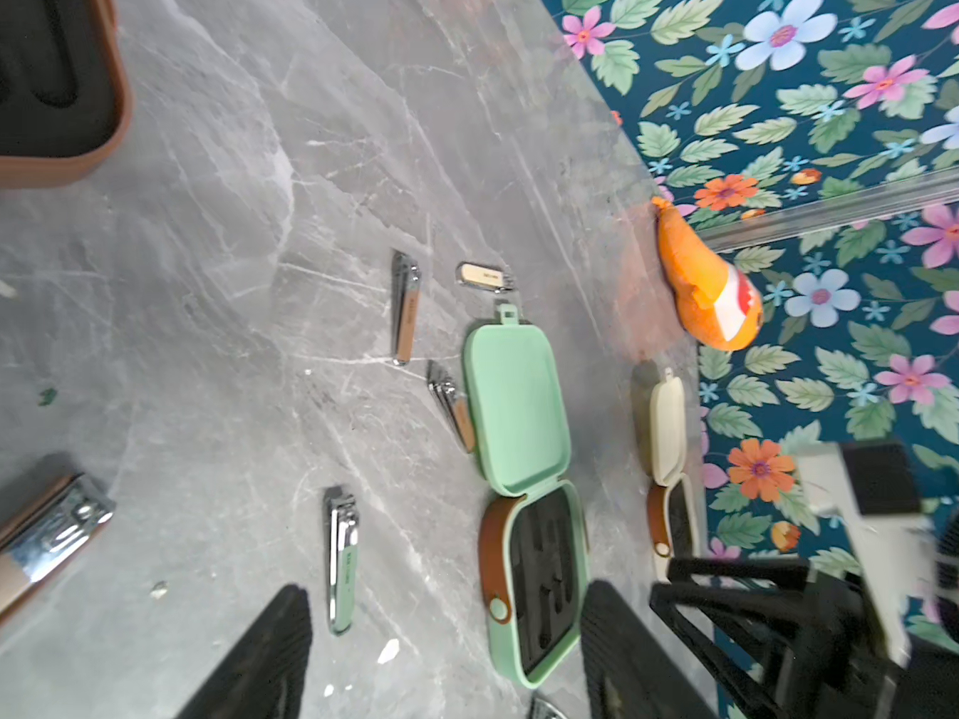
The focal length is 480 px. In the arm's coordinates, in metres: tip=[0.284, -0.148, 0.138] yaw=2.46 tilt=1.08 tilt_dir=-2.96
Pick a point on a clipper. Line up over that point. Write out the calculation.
Clipper: pixel (343, 541)
Where the gripper would land: (186, 548)
Offset right in the picture ~ 0.068 m
Offset up in the picture ~ -0.003 m
Picture right, in the arm's axes = (cos(yaw), sin(yaw)) = (cos(2.46), sin(2.46)) = (-0.777, 0.630)
Picture up, in the arm's axes = (-sin(yaw), cos(yaw)) = (-0.630, -0.777)
Move = offset right * picture right + offset up * picture up = 0.068 * (-0.777, 0.630) + (-0.003) * (-0.630, -0.777) = (-0.051, 0.045) m
Goal = tip + move = (0.284, -0.148) + (-0.051, 0.045) = (0.233, -0.103) m
Distance to move = sqrt((-0.051)**2 + 0.045**2) = 0.068 m
Lined up already (within 0.02 m)? 0.068 >= 0.02, so no
